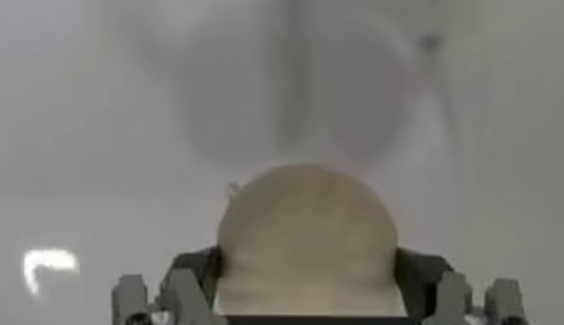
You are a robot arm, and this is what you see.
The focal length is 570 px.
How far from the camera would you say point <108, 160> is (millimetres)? approximately 312 millimetres
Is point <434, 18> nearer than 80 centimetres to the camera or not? yes
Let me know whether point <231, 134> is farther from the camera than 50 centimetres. no
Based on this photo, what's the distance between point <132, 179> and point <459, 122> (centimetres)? approximately 20 centimetres
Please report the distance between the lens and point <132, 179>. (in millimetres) approximately 315 millimetres
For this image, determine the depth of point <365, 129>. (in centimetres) approximately 33 centimetres
